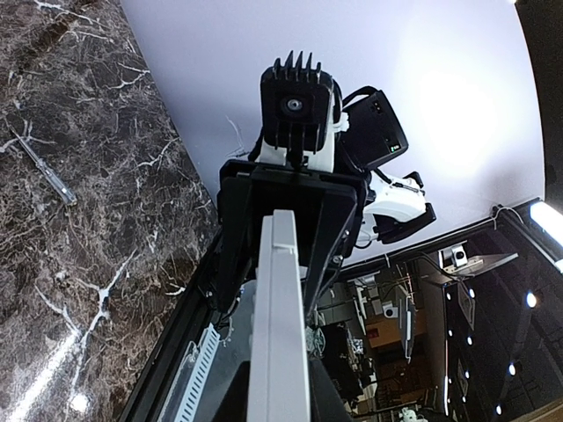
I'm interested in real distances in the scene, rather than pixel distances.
The straight-line distance between the point at (x=357, y=31) and the point at (x=347, y=379) is 368.7 cm.
Relative to the camera, the point at (x=141, y=360) sits at a depth of 34.8 cm.
Taking the point at (x=413, y=194) as the reference, the point at (x=347, y=379) is farther away by 279.4 cm.
The estimated depth of the point at (x=122, y=215) from the camera is 41.4 cm.
Of the point at (x=519, y=331) and the point at (x=357, y=31), the one sitting further away is the point at (x=519, y=331).
The point at (x=195, y=329) lies at a distance from the point at (x=141, y=360) of about 14.8 cm.
The direct distance between the point at (x=519, y=331) and the point at (x=122, y=215) works out to 462.0 cm.
